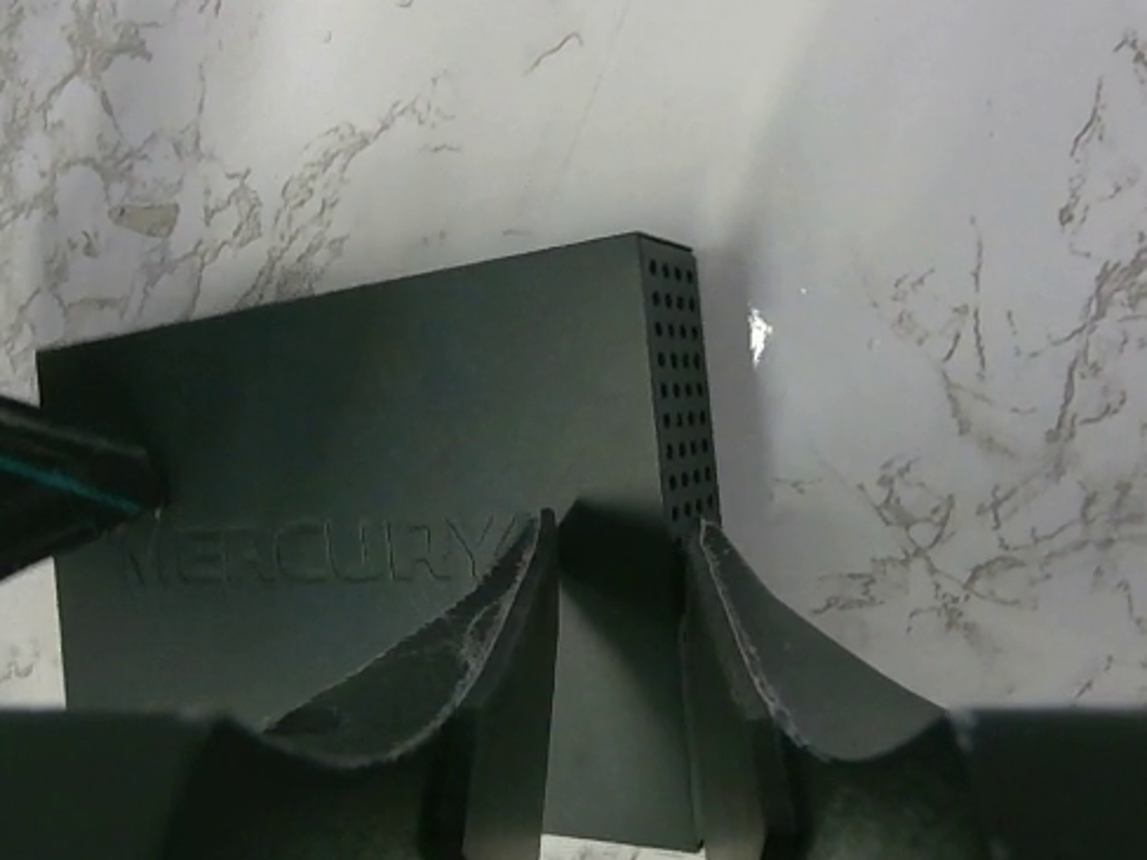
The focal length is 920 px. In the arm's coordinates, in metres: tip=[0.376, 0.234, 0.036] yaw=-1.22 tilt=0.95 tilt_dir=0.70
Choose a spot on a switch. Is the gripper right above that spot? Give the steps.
Switch: pixel (353, 440)
Going straight down, the gripper lands at: (619, 545)
Gap right in the picture ~ -0.053 m
Gap up in the picture ~ 0.017 m
Picture right, in the arm's axes = (cos(yaw), sin(yaw)) = (cos(-1.22), sin(-1.22)) = (0.344, -0.939)
Picture up, in the arm's axes = (-sin(yaw), cos(yaw)) = (0.939, 0.344)
Move = gap right * picture right + gap up * picture up = -0.053 * (0.344, -0.939) + 0.017 * (0.939, 0.344) = (-0.002, 0.056) m
Goal = tip + move = (0.376, 0.234) + (-0.002, 0.056) = (0.374, 0.290) m
Length of the move = sqrt((-0.002)**2 + 0.056**2) = 0.056 m
Lined up (within 0.02 m)? 0.056 >= 0.02, so no
